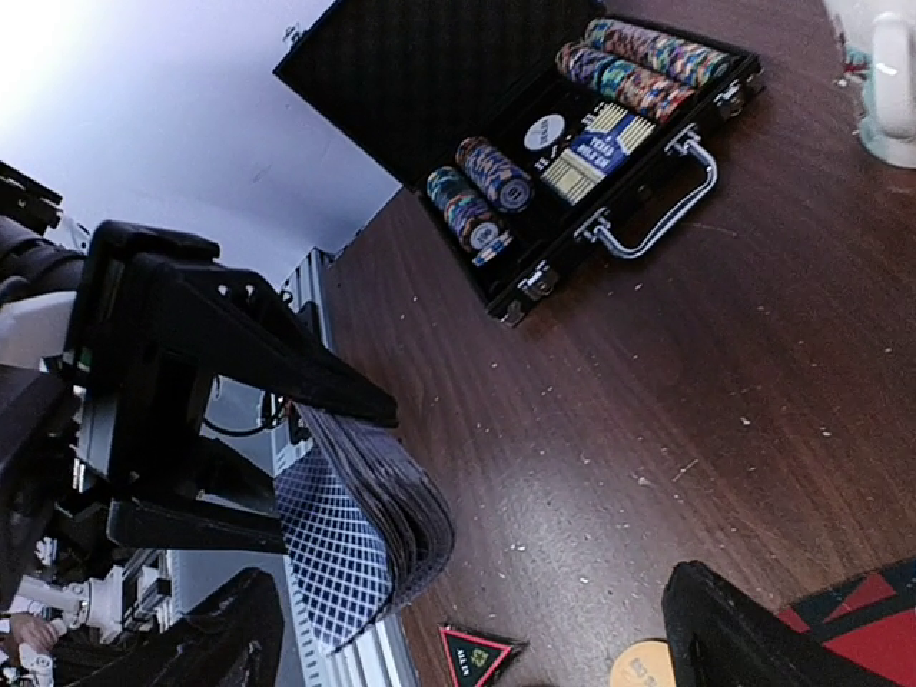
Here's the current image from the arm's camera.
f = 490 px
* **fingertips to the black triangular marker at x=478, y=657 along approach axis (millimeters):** 102
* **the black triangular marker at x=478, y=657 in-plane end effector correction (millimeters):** 7 right, then 208 down
